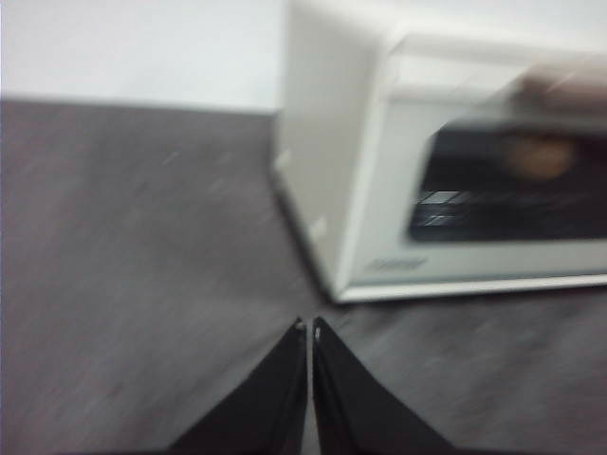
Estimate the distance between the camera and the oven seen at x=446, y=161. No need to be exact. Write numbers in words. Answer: Two hundred fifty-three millimetres
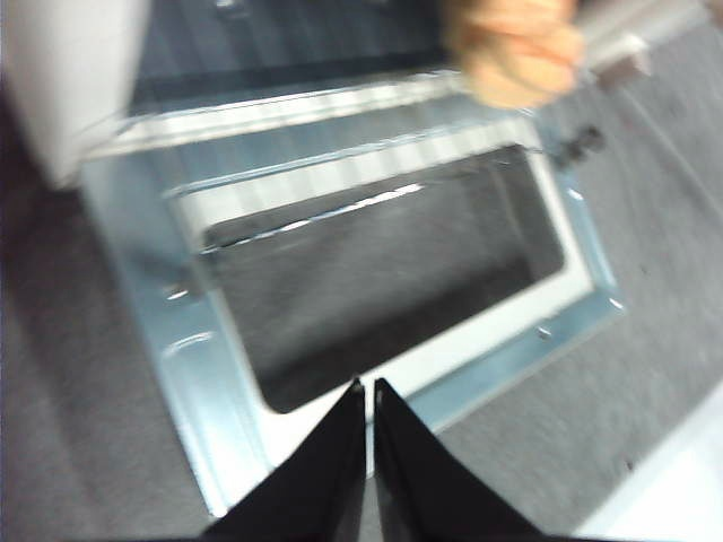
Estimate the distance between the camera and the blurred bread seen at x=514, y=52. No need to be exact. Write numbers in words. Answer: Two hundred thirty-seven millimetres
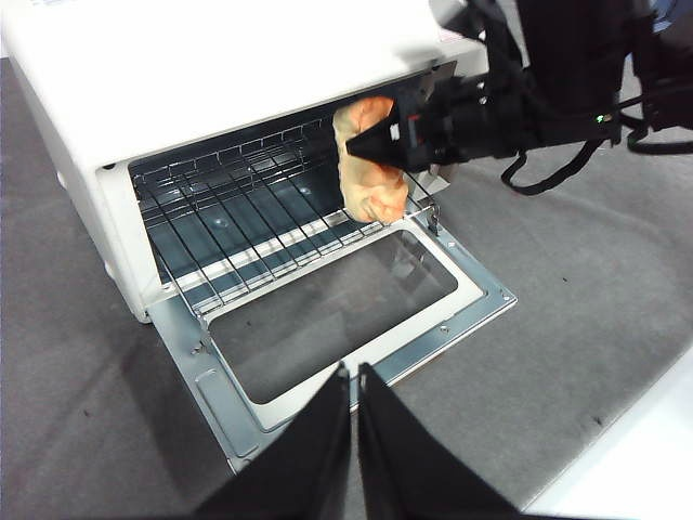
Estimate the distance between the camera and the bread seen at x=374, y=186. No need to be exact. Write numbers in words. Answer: Four hundred eleven millimetres
